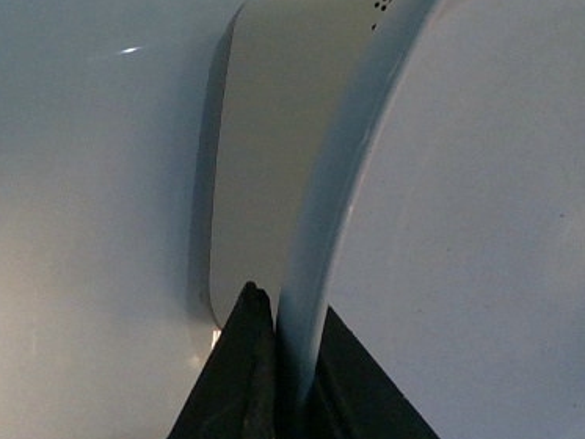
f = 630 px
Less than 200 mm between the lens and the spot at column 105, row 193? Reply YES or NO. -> NO
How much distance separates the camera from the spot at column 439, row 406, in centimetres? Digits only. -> 14.8
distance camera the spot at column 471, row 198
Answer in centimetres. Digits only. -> 13.8
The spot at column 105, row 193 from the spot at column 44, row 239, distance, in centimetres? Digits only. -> 4.8
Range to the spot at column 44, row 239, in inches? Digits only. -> 13.8
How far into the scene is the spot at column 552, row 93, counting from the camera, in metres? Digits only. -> 0.147
